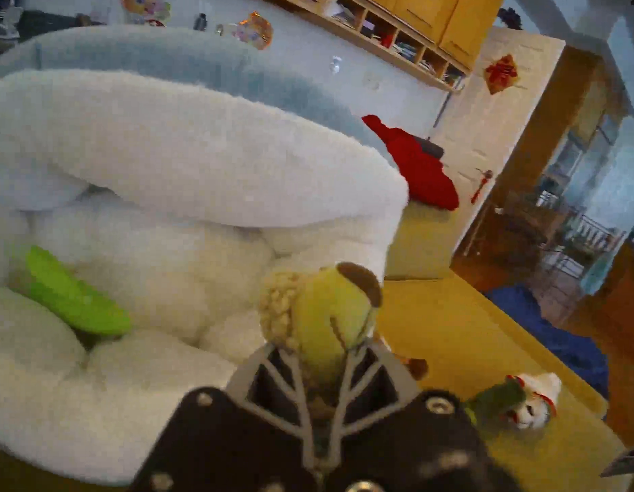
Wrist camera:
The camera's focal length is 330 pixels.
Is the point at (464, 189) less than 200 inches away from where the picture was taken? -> yes
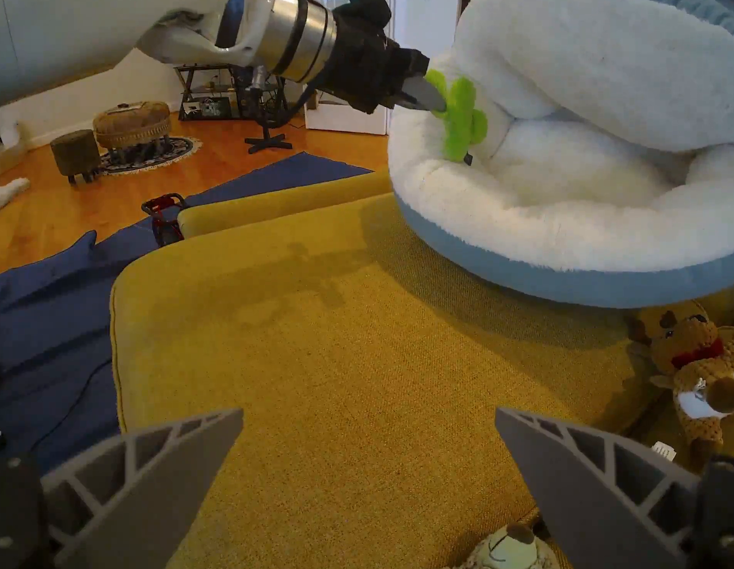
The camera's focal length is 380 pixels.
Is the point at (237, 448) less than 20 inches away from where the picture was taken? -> yes
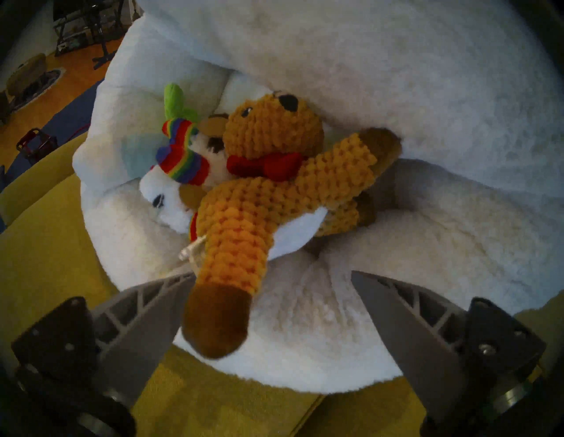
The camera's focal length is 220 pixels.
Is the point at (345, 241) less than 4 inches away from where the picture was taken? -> no
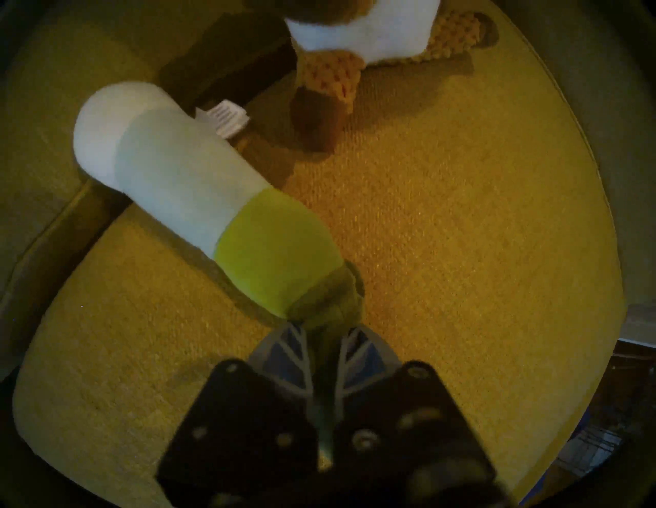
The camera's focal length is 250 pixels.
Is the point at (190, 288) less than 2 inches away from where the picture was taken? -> no
